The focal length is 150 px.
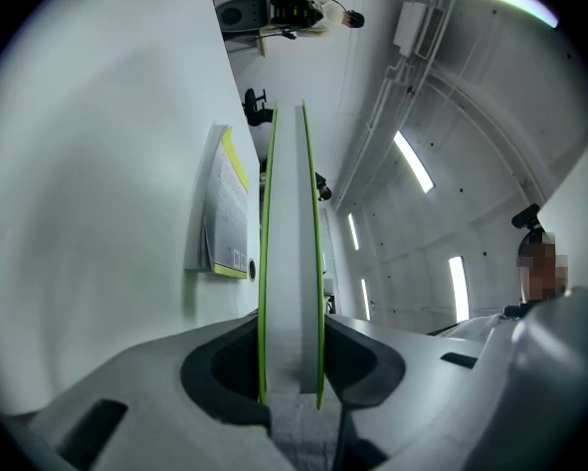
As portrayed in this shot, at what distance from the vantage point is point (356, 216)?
18.964 feet

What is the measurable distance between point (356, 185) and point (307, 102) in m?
3.15

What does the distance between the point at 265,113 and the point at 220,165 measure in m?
2.68

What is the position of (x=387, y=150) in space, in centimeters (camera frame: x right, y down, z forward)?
(192.7, -175.6, 262.7)

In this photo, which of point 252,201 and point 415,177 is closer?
point 252,201

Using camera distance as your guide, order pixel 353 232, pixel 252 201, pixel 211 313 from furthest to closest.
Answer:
pixel 353 232 → pixel 252 201 → pixel 211 313

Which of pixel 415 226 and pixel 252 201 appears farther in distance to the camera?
pixel 415 226

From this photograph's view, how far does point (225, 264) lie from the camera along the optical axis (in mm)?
229

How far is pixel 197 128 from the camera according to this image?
0.18 metres

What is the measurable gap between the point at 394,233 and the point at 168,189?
4685mm

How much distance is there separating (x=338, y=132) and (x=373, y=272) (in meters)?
4.48

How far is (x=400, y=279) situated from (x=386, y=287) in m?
0.75

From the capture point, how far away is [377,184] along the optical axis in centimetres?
433.0

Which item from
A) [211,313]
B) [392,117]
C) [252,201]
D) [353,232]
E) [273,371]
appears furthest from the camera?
[353,232]

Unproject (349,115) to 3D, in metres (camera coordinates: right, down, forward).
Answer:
(1.295, -2.791, 2.877)

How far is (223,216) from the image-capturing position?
0.24 meters

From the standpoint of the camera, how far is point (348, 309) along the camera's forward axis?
480.3cm

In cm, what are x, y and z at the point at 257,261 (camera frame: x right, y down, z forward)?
(-13.0, 9.1, 51.9)

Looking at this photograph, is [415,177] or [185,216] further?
[415,177]

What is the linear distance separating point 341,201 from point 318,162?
179.0 centimetres

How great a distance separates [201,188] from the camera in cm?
18.8

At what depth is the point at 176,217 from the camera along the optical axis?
0.466 ft

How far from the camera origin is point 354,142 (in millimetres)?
3630
